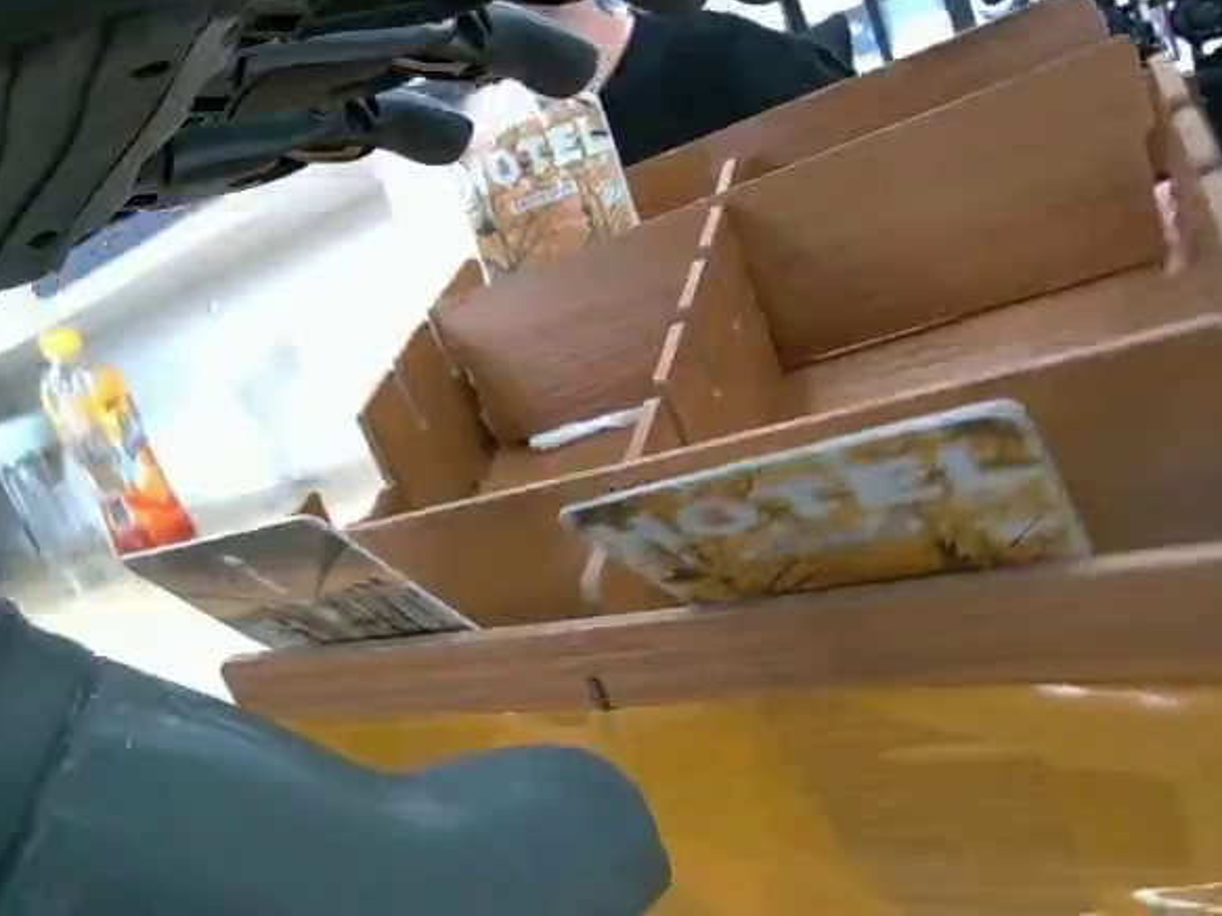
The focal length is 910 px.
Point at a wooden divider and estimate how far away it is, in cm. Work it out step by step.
Pixel: (979, 204)
Endpoints: (924, 117), (993, 304)
Size in the image = √((993 − 924)² + (304 − 117)²) = 199 px
Physical size ≈ 5.1 cm
Distance from the camera = focal length × physical size ÷ size in the image = 910 × 5.1 ÷ 199 = 23.3 cm
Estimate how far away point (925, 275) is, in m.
0.238
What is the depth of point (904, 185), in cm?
23.0
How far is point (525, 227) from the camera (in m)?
0.277
